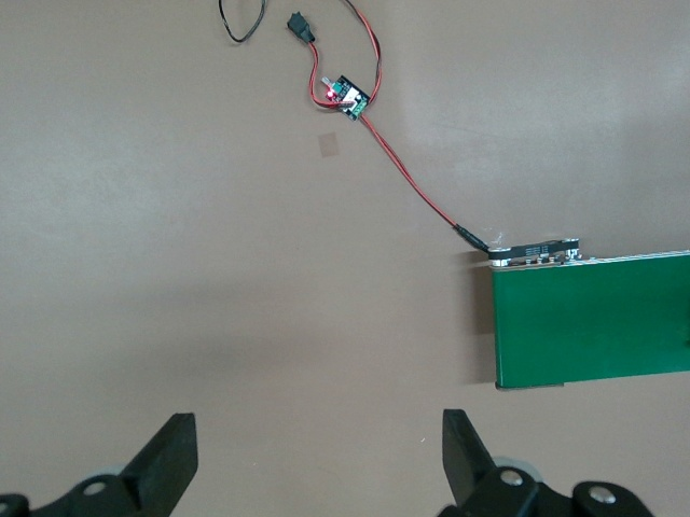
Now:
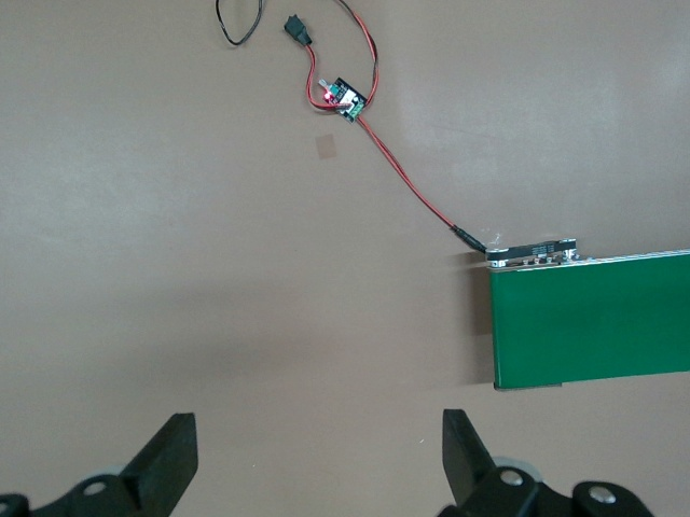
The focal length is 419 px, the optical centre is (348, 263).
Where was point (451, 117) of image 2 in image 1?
[454, 116]
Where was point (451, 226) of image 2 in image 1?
[453, 225]
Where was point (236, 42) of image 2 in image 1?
[239, 39]
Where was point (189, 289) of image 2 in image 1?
[190, 287]
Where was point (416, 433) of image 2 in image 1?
[417, 433]
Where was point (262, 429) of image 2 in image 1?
[263, 428]
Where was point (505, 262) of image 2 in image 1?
[507, 261]
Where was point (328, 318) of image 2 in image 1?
[329, 317]
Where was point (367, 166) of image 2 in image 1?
[369, 164]
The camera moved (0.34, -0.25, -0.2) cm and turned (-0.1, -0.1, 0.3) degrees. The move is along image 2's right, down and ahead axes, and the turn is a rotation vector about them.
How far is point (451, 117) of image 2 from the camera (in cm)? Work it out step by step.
In image 1: (454, 116)
Lens distortion: small
Corrected for the turn = (454, 116) rotated by (0.1, 0.1, -0.3) degrees = (454, 115)
Parallax in x = 454 - 451 = 3 px, too small to triangulate
Depth ≈ 54.4 cm
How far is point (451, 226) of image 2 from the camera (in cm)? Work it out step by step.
In image 1: (453, 225)
Lens distortion: small
Corrected for the turn = (453, 225) rotated by (0.1, 0.1, -0.3) degrees = (454, 224)
Parallax in x = 454 - 451 = 3 px, too small to triangulate
Depth ≈ 56.2 cm
